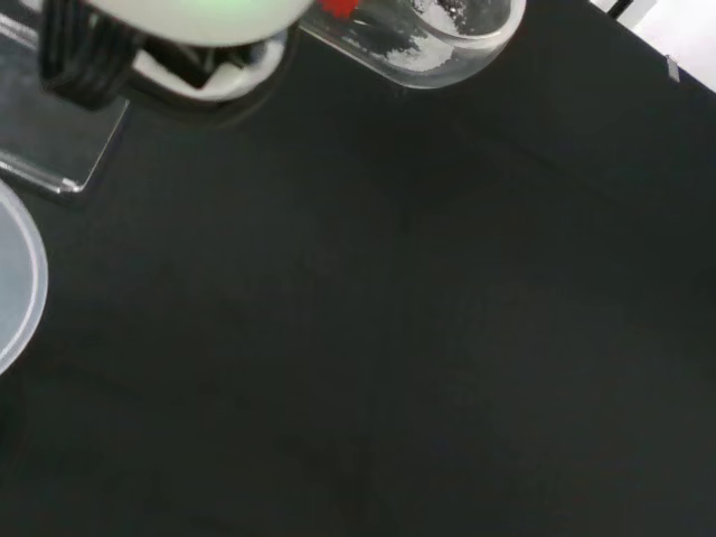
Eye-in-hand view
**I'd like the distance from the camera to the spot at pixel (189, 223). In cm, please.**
44.5 centimetres

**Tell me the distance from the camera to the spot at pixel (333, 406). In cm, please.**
43.9 centimetres

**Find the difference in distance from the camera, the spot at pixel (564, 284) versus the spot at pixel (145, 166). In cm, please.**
16.4 centimetres

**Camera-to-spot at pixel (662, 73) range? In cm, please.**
91.0 centimetres

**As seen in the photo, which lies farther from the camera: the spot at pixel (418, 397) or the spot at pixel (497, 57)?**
the spot at pixel (497, 57)

